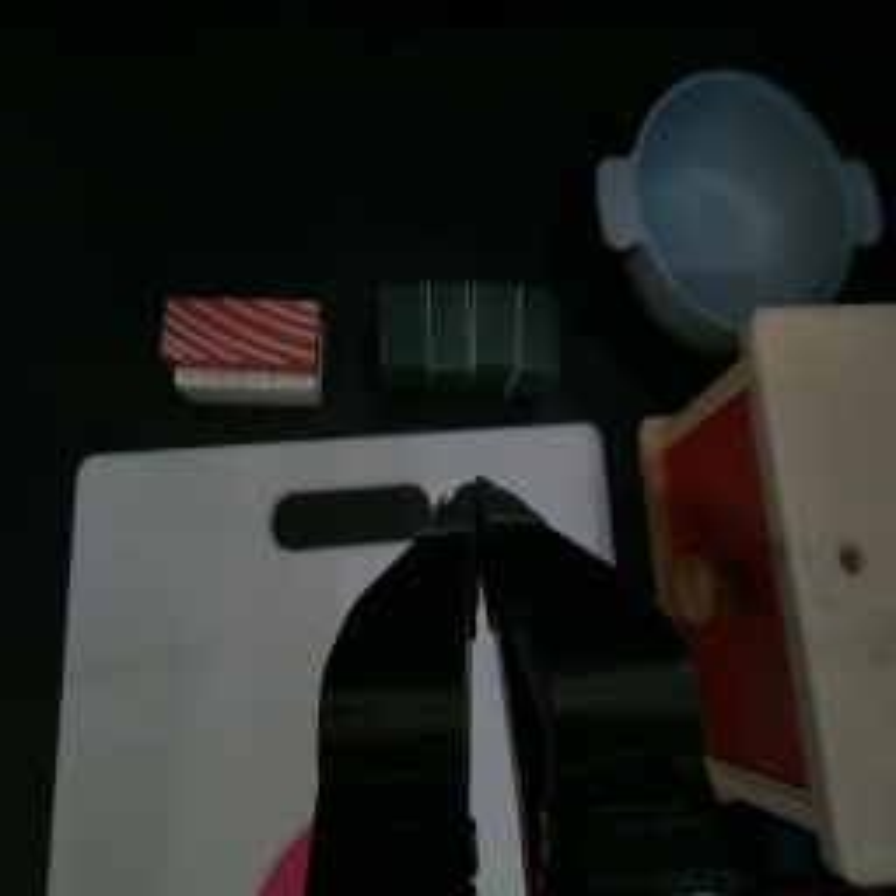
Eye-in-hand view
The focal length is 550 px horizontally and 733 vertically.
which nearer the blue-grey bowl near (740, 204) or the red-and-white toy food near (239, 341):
the red-and-white toy food
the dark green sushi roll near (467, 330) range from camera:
28.4 cm
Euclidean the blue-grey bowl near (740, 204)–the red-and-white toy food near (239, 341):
31.7 cm
